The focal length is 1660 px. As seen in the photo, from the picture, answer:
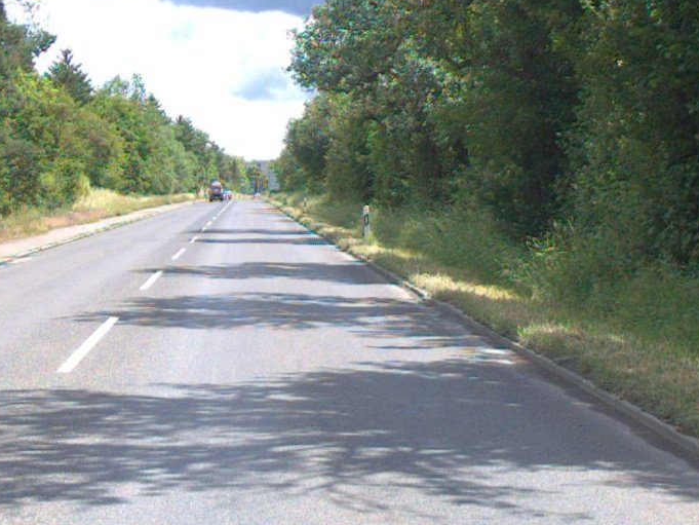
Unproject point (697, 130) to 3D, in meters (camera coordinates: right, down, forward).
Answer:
(4.63, -1.68, 22.24)

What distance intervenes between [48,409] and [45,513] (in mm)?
3897

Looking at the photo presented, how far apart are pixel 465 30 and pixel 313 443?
23360 millimetres

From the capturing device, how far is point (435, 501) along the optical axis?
8.30m

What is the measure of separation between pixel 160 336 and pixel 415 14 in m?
18.4

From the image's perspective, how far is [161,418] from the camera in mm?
11261

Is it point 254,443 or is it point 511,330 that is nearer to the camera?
point 254,443

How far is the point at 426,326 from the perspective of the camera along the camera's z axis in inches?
766

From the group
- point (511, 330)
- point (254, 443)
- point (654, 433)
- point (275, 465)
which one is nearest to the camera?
point (275, 465)

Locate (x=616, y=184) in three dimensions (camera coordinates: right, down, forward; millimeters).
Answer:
(3827, -1075, 23923)

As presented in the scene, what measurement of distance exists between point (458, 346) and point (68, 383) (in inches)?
191

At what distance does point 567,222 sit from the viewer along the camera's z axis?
3162cm

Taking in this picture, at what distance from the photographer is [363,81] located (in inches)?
2098

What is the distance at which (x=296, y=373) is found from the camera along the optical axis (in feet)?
46.0

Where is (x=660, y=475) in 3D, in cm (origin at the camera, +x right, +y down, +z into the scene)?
(169, 110, 915)

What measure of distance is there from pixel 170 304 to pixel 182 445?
1246 cm

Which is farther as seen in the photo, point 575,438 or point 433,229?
point 433,229

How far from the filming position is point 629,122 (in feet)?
87.2

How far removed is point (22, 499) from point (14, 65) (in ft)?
161

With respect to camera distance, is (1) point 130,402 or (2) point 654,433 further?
(1) point 130,402

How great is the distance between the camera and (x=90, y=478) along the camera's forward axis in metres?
8.96

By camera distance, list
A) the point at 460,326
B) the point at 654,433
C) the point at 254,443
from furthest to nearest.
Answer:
the point at 460,326
the point at 654,433
the point at 254,443

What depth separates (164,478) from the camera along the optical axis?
8971mm
